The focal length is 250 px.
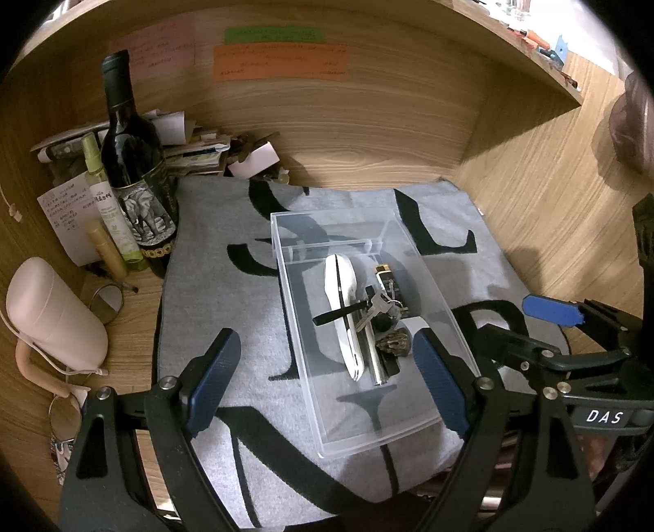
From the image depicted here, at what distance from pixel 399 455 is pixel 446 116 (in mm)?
535

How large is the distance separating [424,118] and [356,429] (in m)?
0.487

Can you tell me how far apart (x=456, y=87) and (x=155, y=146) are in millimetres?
482

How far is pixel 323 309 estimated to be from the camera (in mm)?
282

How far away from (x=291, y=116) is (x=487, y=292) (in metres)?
0.406

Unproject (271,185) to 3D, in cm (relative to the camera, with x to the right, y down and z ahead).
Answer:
(-7.3, -10.7, 32.1)

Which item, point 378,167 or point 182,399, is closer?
point 182,399

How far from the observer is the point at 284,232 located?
0.290 meters

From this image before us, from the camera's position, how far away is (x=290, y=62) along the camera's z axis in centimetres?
27.1

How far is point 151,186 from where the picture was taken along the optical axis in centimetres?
19.1

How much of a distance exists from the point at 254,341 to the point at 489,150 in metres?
0.518

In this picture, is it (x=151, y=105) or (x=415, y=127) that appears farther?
(x=415, y=127)

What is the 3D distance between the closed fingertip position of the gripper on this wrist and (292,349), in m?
0.132

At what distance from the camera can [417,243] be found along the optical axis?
14.74 inches

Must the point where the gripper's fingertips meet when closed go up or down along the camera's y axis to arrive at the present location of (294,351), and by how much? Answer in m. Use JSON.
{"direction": "down", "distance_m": 0.051}

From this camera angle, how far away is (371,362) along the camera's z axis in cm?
23.7

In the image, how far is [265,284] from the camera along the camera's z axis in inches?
11.56

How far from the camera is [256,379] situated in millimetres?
221

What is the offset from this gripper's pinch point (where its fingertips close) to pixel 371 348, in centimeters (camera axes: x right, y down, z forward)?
(4.7, 5.0, 11.3)

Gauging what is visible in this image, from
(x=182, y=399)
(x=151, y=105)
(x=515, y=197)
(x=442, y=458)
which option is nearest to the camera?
(x=182, y=399)

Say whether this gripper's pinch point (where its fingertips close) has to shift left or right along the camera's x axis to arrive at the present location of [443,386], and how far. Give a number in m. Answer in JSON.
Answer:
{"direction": "right", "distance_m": 0.043}

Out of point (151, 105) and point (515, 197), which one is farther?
point (515, 197)

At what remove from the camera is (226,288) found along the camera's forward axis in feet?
0.923

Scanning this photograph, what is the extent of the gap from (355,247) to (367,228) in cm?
3.5

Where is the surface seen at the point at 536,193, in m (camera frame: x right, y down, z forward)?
(0.362, -0.122, 0.305)

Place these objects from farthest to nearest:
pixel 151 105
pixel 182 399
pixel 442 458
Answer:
pixel 151 105 → pixel 442 458 → pixel 182 399

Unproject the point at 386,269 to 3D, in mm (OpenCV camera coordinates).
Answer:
(78, 6, 318)
